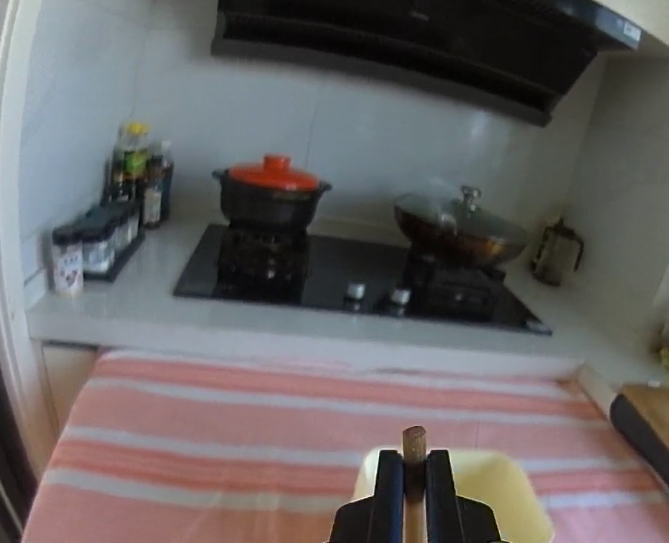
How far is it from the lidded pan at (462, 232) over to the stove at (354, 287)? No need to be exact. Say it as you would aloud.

twenty-three centimetres

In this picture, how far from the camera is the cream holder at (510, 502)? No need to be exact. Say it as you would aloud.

thirty-seven centimetres

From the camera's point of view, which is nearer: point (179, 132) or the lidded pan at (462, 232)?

the lidded pan at (462, 232)

